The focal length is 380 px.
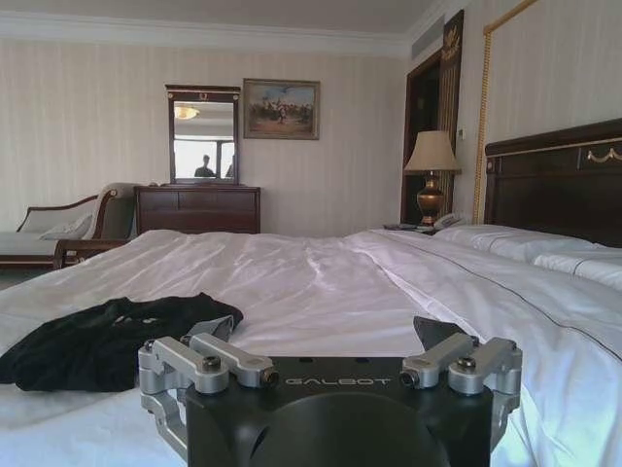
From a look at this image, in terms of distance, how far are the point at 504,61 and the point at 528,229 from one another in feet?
3.472

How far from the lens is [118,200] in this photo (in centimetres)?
324.3

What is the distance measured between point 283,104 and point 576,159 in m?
2.757

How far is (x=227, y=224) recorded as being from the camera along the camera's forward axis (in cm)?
348.7

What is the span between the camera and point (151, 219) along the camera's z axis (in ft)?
11.167

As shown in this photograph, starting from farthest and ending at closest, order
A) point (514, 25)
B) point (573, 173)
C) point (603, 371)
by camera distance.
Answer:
point (514, 25), point (573, 173), point (603, 371)

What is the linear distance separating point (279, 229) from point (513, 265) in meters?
3.104

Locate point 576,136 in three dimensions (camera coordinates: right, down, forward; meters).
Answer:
(1.227, -0.456, 1.700)

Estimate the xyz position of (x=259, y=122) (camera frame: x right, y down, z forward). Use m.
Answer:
(-0.466, -1.162, 3.827)

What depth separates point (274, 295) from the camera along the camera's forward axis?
985 mm

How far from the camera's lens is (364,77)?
388.9 centimetres

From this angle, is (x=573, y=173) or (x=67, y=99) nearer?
(x=573, y=173)

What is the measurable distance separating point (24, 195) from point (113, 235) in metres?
1.147

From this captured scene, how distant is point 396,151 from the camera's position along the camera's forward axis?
402.9 centimetres

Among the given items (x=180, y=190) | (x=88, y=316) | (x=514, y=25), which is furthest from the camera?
(x=180, y=190)

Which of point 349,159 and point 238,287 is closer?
point 238,287

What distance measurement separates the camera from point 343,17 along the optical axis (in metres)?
3.480

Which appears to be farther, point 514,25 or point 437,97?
point 437,97

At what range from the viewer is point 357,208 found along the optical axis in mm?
4066

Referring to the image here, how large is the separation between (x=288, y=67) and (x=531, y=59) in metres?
2.352

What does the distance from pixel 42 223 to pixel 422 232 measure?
11.292 ft

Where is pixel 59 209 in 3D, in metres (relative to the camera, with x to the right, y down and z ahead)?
(-2.347, -0.263, 3.585)

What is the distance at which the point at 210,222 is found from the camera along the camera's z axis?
136.47 inches
